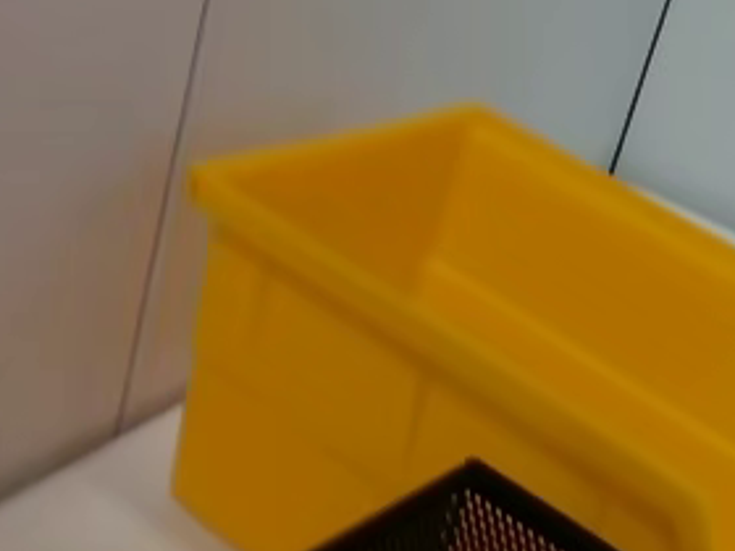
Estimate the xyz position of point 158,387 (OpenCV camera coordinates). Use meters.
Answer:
(-0.073, 0.039, 0.575)

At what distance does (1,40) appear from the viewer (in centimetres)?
42.7

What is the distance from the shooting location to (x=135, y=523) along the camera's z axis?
52.2 cm

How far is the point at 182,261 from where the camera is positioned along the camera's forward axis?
54.9cm

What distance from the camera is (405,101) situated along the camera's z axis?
2.082 feet

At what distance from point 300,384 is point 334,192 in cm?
7.3

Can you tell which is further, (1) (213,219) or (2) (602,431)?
(1) (213,219)

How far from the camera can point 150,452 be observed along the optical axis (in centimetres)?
55.6

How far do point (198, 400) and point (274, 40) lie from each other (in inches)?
4.82

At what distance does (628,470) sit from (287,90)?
0.717 ft

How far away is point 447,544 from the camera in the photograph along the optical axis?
401mm

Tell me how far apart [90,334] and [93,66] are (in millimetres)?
100

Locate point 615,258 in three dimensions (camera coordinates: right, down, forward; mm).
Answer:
(84, -6, 536)

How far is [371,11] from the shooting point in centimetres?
58.0

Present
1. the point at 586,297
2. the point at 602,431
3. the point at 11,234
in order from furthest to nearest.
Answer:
the point at 586,297 > the point at 11,234 > the point at 602,431

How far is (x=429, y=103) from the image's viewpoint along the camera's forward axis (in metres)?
0.655

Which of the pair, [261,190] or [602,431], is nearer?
[602,431]

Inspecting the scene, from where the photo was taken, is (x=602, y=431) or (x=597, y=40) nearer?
(x=602, y=431)

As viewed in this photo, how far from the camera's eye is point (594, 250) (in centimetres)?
54.0

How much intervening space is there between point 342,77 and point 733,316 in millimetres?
170

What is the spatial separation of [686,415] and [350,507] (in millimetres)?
126

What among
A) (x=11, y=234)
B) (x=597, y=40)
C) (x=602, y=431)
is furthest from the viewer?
(x=597, y=40)

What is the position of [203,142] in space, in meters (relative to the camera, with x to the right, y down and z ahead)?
(-0.053, -0.043, 0.527)
